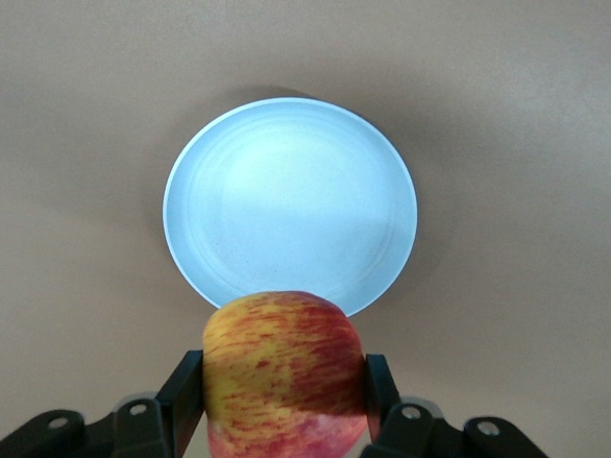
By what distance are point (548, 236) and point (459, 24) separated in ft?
0.650

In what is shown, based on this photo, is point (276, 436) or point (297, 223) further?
point (297, 223)

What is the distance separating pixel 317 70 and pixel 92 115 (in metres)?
0.173

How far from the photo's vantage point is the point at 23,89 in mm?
298

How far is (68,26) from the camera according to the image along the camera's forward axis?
280mm

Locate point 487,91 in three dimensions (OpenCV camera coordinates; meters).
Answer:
(0.136, -0.103, 0.301)

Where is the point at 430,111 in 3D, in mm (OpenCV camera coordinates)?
(95, -90, 307)

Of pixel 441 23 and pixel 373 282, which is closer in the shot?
pixel 441 23

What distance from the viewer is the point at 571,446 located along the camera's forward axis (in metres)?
0.474

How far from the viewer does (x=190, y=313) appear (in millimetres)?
385

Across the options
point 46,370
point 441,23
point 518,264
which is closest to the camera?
point 441,23

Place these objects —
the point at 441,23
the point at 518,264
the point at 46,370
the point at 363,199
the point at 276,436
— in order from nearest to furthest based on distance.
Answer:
the point at 276,436 < the point at 441,23 < the point at 363,199 < the point at 518,264 < the point at 46,370

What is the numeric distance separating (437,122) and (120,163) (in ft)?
0.822

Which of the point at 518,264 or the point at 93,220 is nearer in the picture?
the point at 93,220

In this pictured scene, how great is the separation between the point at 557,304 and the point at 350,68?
0.298 metres

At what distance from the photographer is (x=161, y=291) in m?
0.374

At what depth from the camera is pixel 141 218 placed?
1.124ft

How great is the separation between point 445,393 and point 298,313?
362 mm

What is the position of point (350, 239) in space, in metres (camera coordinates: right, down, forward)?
(0.039, 0.009, 0.348)

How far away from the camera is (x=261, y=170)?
32.2cm

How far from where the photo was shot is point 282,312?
0.469 feet

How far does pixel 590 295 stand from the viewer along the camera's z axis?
38.1 cm

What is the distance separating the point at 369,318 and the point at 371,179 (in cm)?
14.3
